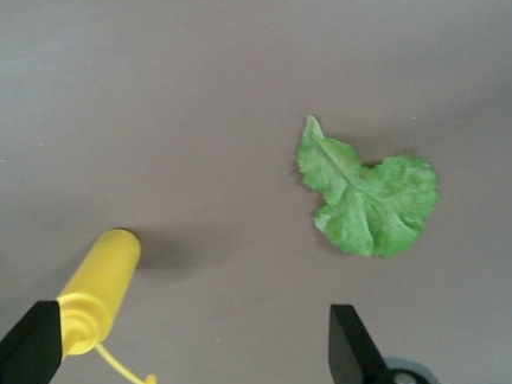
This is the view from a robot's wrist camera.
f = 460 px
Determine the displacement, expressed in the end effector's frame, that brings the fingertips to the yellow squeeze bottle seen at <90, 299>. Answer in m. It's 0.091 m to the left, 0.074 m down and 0.171 m forward.
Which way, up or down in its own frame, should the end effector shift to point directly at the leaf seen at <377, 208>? In the gripper frame, pointing straight at the leaf seen at <377, 208> requires the gripper to move down.
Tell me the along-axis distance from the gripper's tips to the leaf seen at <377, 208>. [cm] 29.3 cm more.
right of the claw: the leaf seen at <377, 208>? Yes.
